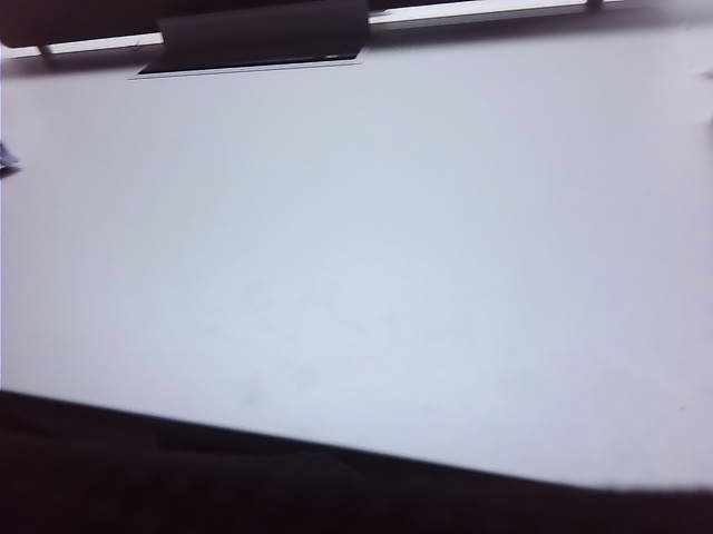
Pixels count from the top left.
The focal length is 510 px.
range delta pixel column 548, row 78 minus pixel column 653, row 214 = 22.0 centimetres
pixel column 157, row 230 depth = 48.5 centimetres
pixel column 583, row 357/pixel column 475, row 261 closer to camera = Pixel column 583, row 357
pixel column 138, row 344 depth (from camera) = 37.4 centimetres
